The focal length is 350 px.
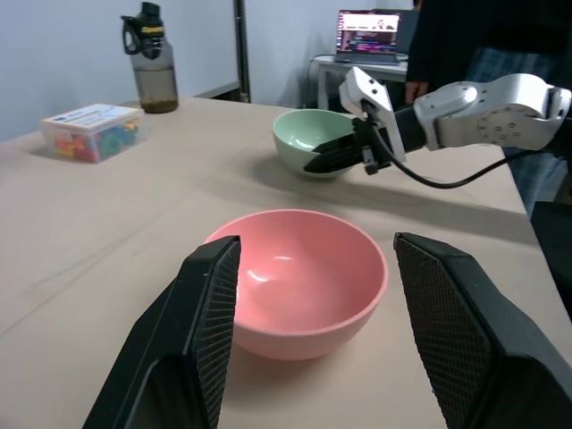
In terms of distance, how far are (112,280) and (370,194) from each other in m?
0.302

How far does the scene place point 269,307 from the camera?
0.280m

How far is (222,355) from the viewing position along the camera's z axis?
0.076 metres

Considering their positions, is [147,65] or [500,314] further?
[147,65]

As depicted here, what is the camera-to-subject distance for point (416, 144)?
39.3cm

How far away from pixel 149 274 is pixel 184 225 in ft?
0.267

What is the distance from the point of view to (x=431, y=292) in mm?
79

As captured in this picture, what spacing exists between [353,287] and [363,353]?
0.163 feet

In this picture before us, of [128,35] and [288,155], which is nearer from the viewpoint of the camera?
[288,155]

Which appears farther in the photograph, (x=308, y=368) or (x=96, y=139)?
(x=96, y=139)

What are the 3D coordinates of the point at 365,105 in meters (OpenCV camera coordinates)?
(0.081, -0.114, 0.360)

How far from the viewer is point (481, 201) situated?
0.430m

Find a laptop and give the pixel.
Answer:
(365, 31)

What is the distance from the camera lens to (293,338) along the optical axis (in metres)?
0.198

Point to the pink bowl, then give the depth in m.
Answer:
(295,281), 0.302 m

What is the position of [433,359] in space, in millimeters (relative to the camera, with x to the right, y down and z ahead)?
(32, 32, 77)

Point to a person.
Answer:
[483, 35]

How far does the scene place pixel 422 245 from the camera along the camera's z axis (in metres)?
0.087

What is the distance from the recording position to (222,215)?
1.341ft

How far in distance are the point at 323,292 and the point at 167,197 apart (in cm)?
25.7
